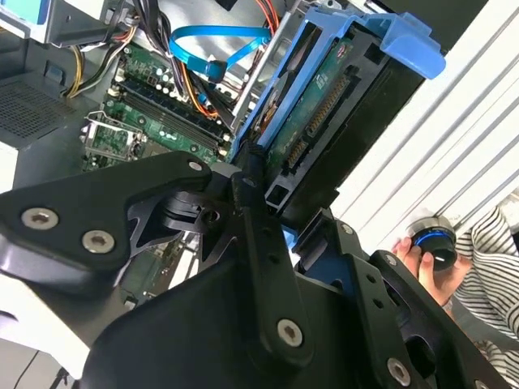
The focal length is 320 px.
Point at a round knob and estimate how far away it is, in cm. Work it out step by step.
Pixel: (431, 238)
Edge pixels: (421, 219), (451, 264)
Size in the image = sqrt((451 - 421)**2 + (264 - 219)**2) = 54 px
True size ~ 7.5 cm
Depth = focal length * true size / size in the image = 320 * 7.5 / 54 = 44.4 cm
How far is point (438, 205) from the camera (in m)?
0.47
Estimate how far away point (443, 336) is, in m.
0.09
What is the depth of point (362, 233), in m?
0.50
